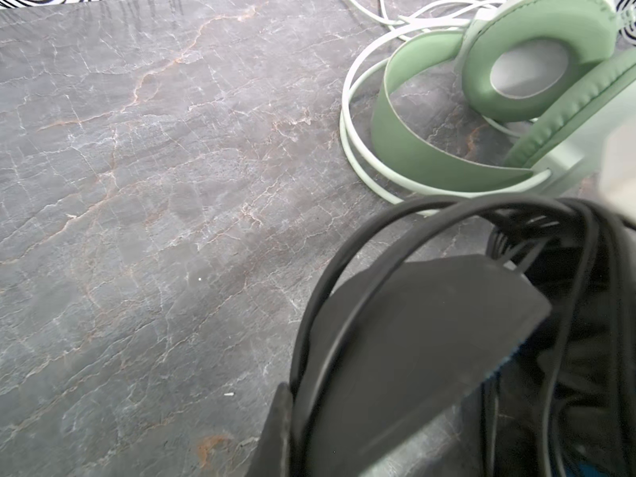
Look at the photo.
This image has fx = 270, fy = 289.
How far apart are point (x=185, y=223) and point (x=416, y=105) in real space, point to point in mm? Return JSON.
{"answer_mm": 252}
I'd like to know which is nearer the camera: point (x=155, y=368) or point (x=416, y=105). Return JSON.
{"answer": "point (x=155, y=368)"}
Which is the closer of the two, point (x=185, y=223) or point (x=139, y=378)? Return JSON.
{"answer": "point (x=139, y=378)"}
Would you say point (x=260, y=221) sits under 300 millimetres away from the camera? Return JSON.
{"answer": true}
